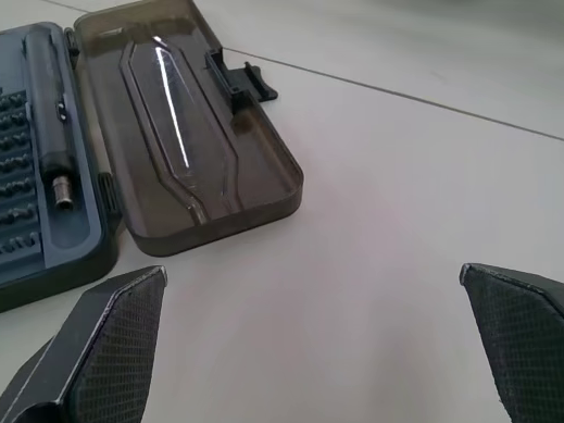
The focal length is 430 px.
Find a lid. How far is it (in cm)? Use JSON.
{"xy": [185, 131], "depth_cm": 22.4}
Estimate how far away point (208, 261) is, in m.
0.18
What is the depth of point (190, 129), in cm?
22.5
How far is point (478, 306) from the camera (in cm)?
9.7
